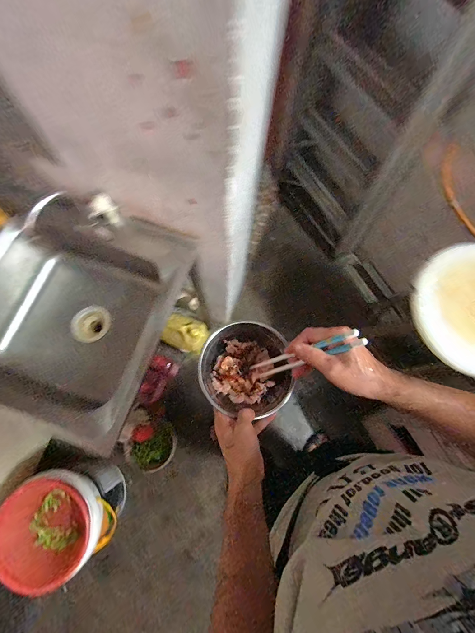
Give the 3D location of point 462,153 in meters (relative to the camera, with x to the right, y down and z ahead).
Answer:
(0.810, -0.587, 1.013)

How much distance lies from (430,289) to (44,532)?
156.0cm

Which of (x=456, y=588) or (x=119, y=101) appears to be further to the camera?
(x=119, y=101)

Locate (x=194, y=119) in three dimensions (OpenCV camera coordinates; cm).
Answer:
(-6.3, -29.1, 41.4)

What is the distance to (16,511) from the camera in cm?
100.7

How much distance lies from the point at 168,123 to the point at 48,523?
134.9cm

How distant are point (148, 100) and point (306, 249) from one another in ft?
5.149

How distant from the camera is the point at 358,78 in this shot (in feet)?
3.563

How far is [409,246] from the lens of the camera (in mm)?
1389

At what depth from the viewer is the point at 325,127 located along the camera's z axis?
4.403 ft

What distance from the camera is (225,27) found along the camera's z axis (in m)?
0.291

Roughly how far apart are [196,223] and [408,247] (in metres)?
1.208

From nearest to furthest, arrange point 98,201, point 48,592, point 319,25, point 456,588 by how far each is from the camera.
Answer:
point 456,588
point 98,201
point 48,592
point 319,25

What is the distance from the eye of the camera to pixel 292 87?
1.313 m

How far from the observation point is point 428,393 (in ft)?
1.126

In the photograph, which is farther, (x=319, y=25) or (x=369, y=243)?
(x=369, y=243)

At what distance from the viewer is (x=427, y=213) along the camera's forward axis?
3.906 ft

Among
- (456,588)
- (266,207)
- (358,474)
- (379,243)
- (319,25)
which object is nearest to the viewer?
(456,588)

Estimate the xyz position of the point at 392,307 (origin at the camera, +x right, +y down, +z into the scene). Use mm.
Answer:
(925, -52, 1674)

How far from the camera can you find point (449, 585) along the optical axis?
0.195 m

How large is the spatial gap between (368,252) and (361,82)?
801 mm

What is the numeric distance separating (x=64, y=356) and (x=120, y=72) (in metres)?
0.866

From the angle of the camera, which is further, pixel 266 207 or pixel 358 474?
pixel 266 207
